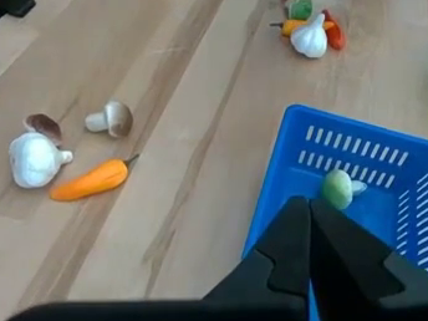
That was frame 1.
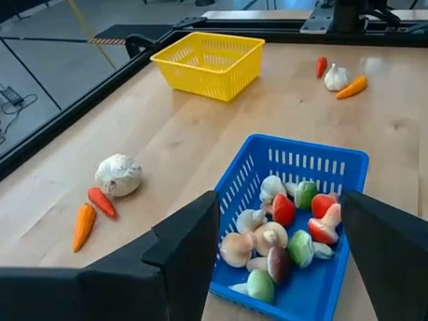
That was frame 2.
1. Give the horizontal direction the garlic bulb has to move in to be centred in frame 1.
Left
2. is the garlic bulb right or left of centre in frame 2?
Left
